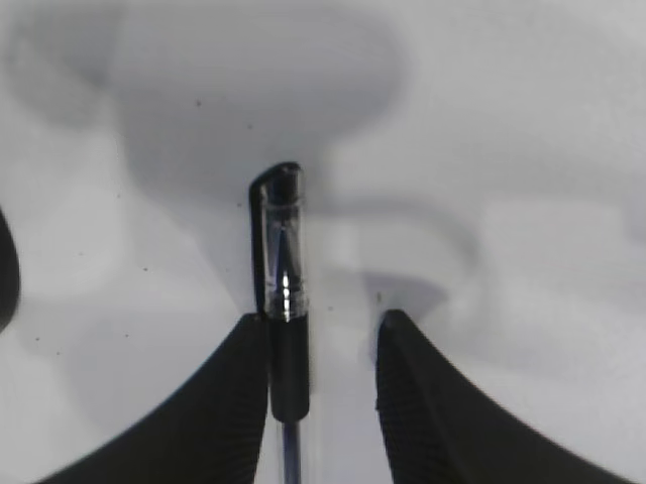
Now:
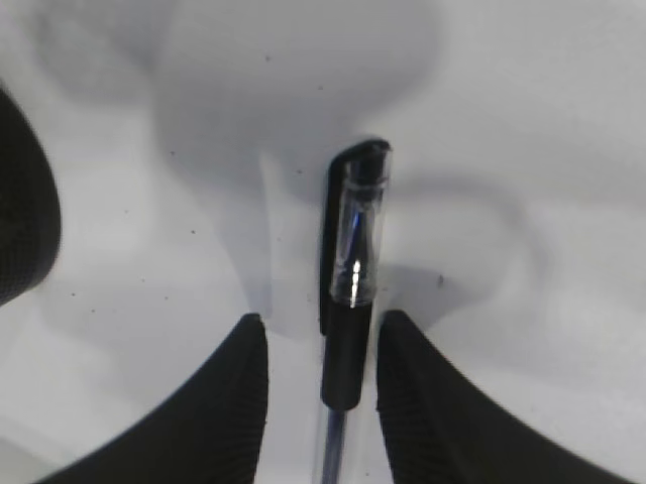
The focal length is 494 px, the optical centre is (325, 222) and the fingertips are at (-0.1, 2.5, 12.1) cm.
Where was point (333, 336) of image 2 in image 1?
[273, 351]
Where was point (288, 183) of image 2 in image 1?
[225, 206]
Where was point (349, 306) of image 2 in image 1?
[284, 320]
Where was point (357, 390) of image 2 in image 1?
[305, 401]
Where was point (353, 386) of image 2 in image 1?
[299, 397]
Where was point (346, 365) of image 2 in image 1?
[290, 377]
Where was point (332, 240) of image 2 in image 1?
[260, 259]
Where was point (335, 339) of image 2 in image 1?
[275, 354]
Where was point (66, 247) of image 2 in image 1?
[26, 294]
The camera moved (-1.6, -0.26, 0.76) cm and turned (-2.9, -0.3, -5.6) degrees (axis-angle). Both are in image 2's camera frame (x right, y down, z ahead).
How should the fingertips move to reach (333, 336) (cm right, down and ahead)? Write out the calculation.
Same point in image 1: (273, 351)
Lens distortion: small
With the camera's turn undone = (273, 351) rotated by (2.9, 0.3, 5.6) degrees = (265, 319)
Shift in x = 265 - 333 = -68 px
Pixels from centre = 265 - 325 = -60 px
Depth = (focal length × move right - pixels from centre × move ahead) / shift = (494 × (-1.6) - (-60) × 0.76) / (-68) = (-790.4 - (-45.6)) / (-68) = -744.8 / (-68) = 11.0 cm
Right of the camera = (x - centre x) × depth / focal length = (333 - 325) × 11.0 / 494 = 0.2 cm
Down from the camera = (y - centre y) × depth / focal length = (336 - 222) × 11.0 / 494 = 2.5 cm
From the fingertips = (right, down, depth) - fingertips = (0.2, 2.5, 11.0) - (-0.1, 2.5, 12.1) = (0.3, 0.0, -1.1) cm
Would closing now pinch that exact spot? yes
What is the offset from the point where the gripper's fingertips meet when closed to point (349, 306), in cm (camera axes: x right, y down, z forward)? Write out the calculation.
Same point in image 1: (284, 320)
Lens distortion: small
With the camera's turn undone = (284, 320) rotated by (2.9, 0.3, 5.6) degrees = (279, 290)
Shift in x = 279 - 349 = -70 px
Pixels from centre = 279 - 325 = -46 px
Depth = (focal length × move right - pixels from centre × move ahead) / shift = (494 × (-1.6) - (-46) × 0.76) / (-70) = (-790.4 - (-34.96)) / (-70) = -755.44 / (-70) = 10.8 cm
Right of the camera = (x - centre x) × depth / focal length = (349 - 325) × 10.8 / 494 = 0.5 cm
Down from the camera = (y - centre y) × depth / focal length = (306 - 222) × 10.8 / 494 = 1.8 cm
From the fingertips = (right, down, depth) - fingertips = (0.5, 1.8, 10.8) - (-0.1, 2.5, 12.1) = (0.6, -0.7, -1.3) cm
Would closing now pinch that exact spot? maybe
